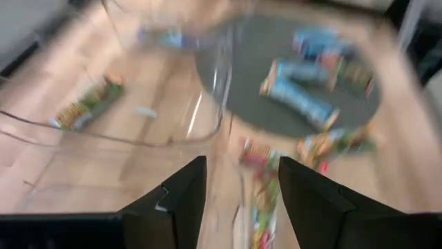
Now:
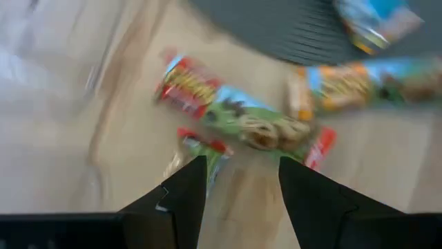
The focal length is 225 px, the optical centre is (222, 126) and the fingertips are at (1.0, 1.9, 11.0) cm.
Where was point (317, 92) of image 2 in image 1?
[312, 149]
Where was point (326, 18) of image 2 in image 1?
[301, 120]
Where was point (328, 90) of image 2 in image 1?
[316, 148]
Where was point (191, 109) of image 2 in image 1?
[260, 162]
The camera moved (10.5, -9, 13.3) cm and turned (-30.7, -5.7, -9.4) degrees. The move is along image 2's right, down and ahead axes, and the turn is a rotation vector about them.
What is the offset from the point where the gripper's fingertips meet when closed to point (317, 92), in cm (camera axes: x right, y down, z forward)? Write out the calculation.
Match in image 1: (312, 149)
Lens distortion: small
Corrected for the turn = (312, 149) rotated by (30.7, 5.7, 9.4) degrees = (353, 40)
Disparity in y = 40 - 92 = -52 px
Pixels from centre = 40 - 126 = -86 px
Depth = (focal length · move down - pixels from centre · move ahead) / disparity = (225 · (-9) - (-86) · 13.3) / (-52) = (-2025 - (-1143.8)) / (-52) = -881.2 / (-52) = 16.9 cm
Right of the camera = (x - centre x) · depth / focal length = (317 - 222) · 16.9 / 225 = 7.1 cm
Down from the camera = (y - centre y) · depth / focal length = (92 - 126) · 16.9 / 225 = -2.6 cm
From the fingertips = (right, down, depth) - fingertips = (7.1, -2.6, 16.9) - (1.0, 1.9, 11.0) = (6.1, -4.5, 5.9) cm
Would the fingertips close on that exact spot? no
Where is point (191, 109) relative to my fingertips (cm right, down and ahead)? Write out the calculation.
Match in image 1: (260, 162)
Lens distortion: small
Corrected for the turn = (260, 162) rotated by (30.7, 5.7, 9.4) degrees = (290, 45)
Disparity in x = 290 - 191 = 99 px
Pixels from centre = 290 - 222 = 68 px
Depth = (focal length · move right - pixels from centre · move ahead) / disparity = (225 · 10.5 - 68 · 13.3) / 99 = (2362.5 - 904.4) / 99 = 1458.1 / 99 = 14.7 cm
Right of the camera = (x - centre x) · depth / focal length = (191 - 222) · 14.7 / 225 = -2.0 cm
Down from the camera = (y - centre y) · depth / focal length = (109 - 126) · 14.7 / 225 = -1.1 cm
From the fingertips = (right, down, depth) - fingertips = (-2.0, -1.1, 14.7) - (1.0, 1.9, 11.0) = (-3.0, -3.0, 3.7) cm
Would the fingertips close on that exact spot? no
